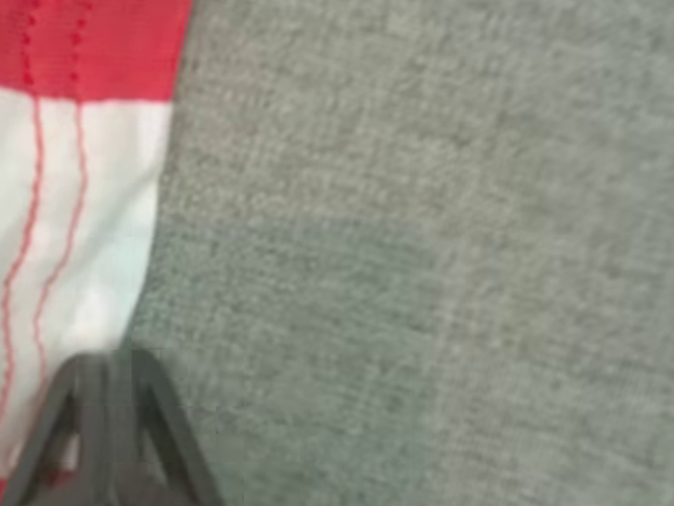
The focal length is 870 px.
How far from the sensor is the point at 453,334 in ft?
0.33

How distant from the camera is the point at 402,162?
99 millimetres

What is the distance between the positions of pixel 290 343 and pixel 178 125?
0.03m

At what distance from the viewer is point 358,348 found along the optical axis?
97mm

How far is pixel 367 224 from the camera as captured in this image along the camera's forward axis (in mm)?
98

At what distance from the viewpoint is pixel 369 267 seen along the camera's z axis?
98 millimetres

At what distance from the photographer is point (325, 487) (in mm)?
97

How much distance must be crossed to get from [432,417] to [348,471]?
0.035ft

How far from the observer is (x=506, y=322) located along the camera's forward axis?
10.0 cm

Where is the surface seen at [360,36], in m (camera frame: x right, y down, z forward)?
(0.002, -0.023, 0.099)

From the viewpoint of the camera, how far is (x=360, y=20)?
0.10 metres

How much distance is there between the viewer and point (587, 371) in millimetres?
102

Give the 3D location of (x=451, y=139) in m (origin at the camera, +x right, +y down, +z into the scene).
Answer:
(0.011, -0.012, 0.100)

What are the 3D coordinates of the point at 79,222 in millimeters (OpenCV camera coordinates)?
(-27, -4, 92)
